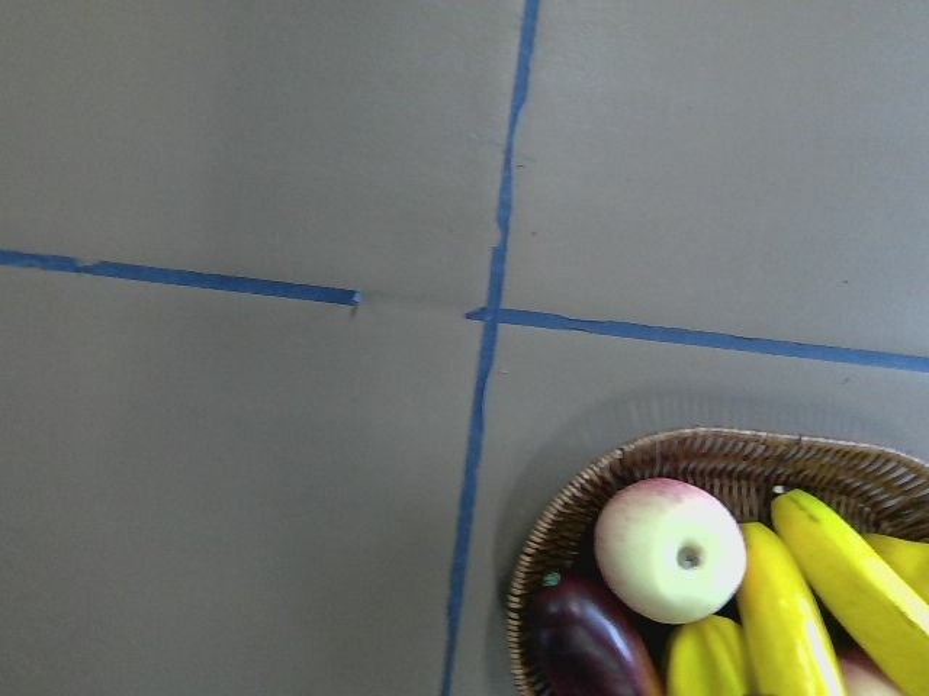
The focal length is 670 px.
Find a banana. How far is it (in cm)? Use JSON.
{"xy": [865, 595], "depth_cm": 36.6}
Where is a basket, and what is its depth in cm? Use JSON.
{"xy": [876, 486], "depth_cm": 42.3}
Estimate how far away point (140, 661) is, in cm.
42.0
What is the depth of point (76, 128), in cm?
43.6
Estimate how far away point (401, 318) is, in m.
0.439
